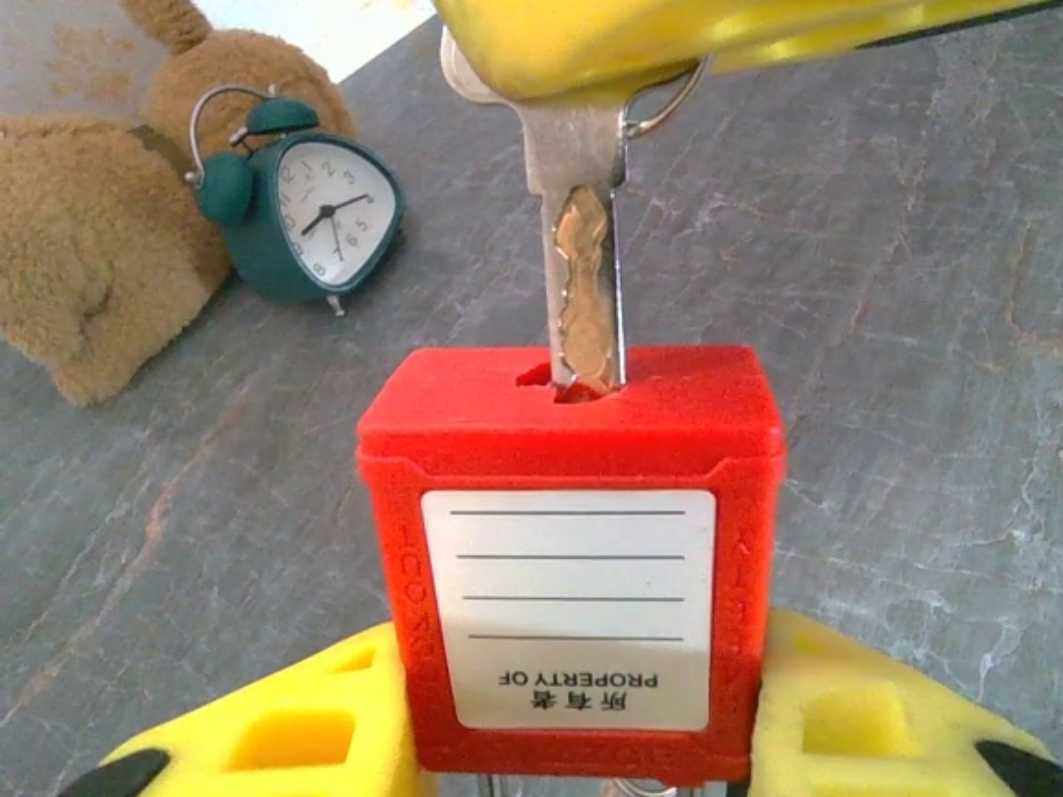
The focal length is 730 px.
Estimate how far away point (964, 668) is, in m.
0.213
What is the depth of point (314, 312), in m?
0.408
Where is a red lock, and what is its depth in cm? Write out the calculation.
Position in the image: (580, 548)
Edge pixels: (384, 566), (770, 566)
Size in pixels = 770 - 384 = 386 px
Actual size ≈ 3.7 cm
Distance = focal length × actual size / size in pixels = 730 × 3.7 / 386 = 7.0 cm
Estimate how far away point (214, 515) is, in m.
0.339
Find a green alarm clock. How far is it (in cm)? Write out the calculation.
Position in the image: (305, 207)
Edge pixels: (190, 131), (376, 267)
Size in pixels = √((376 - 190)² + (267 - 131)²) = 230 px
Actual size ≈ 12.8 cm
Distance = focal length × actual size / size in pixels = 730 × 12.8 / 230 = 40.6 cm
